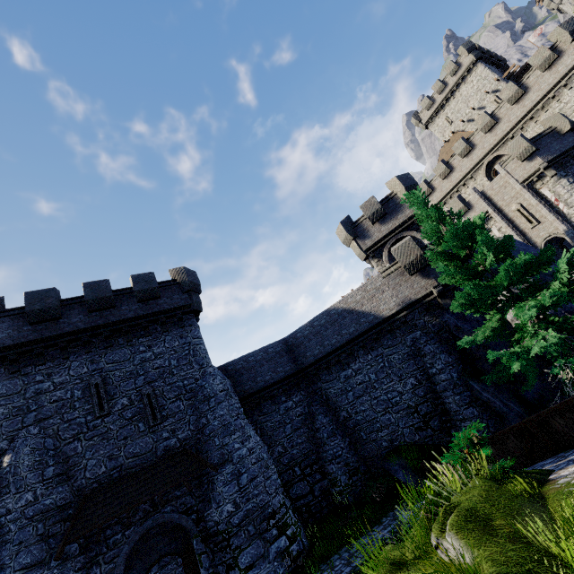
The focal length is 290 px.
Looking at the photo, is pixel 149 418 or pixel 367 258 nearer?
pixel 149 418

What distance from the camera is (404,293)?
669 inches

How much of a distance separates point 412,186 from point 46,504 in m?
26.9

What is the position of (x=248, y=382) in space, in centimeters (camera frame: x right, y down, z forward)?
(-258, 646, 1942)

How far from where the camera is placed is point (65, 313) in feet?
52.0

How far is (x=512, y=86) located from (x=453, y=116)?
18.2 meters

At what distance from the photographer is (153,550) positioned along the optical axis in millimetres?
13164

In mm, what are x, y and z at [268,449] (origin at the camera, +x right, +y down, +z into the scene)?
(-1163, 10298, 18156)

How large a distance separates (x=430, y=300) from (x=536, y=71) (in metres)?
28.0

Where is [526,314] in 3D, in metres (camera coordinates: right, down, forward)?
(7.38, 0.85, 8.87)

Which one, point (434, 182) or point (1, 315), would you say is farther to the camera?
point (434, 182)

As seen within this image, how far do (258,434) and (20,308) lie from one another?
50.0 ft

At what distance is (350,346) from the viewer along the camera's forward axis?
18.5m

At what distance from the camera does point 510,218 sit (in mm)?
27766

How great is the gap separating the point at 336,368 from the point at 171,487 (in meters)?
11.3

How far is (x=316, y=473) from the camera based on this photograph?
1786cm

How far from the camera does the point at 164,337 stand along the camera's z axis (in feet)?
57.4

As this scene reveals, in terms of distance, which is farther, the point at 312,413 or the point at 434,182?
the point at 434,182

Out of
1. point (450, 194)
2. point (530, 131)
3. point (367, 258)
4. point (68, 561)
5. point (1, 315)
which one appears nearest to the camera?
point (68, 561)

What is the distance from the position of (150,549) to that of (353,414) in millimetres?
12391

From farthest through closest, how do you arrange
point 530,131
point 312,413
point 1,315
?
point 530,131 → point 312,413 → point 1,315

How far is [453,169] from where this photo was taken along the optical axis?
34531 mm

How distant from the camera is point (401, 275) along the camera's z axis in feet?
56.5
